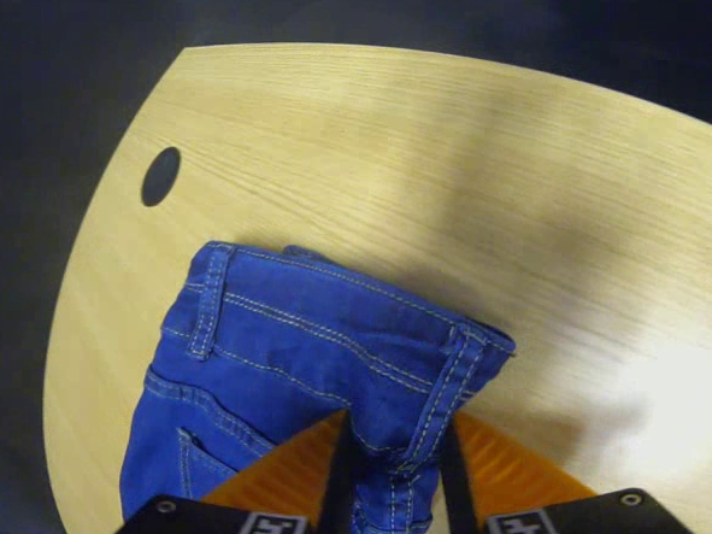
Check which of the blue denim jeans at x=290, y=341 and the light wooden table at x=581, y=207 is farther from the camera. The blue denim jeans.
